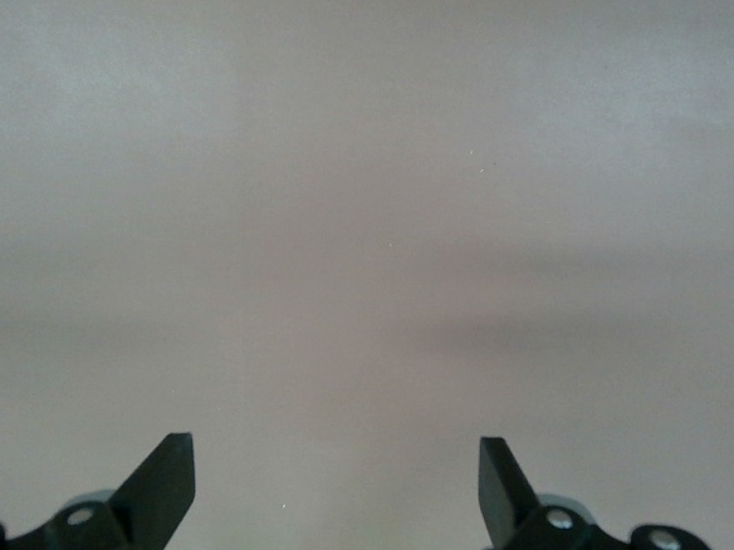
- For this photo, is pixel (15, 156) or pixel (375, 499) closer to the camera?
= pixel (15, 156)
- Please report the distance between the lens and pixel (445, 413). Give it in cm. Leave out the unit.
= 59.3
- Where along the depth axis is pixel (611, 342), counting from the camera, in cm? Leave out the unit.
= 57.5
